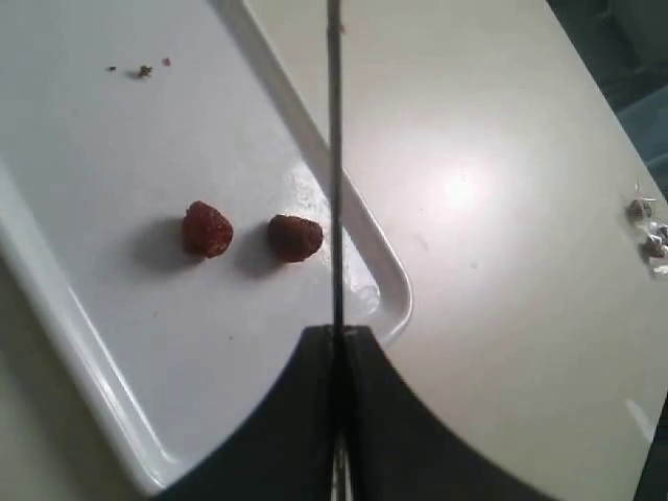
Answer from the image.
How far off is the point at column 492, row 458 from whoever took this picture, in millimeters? The point at column 492, row 458 sits about 330 millimeters away.
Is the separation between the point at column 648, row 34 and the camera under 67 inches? No
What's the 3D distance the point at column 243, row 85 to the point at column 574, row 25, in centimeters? ~366.9 centimeters
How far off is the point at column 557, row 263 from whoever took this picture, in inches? Maybe 18.6 inches.
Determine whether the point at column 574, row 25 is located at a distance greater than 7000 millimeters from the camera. No
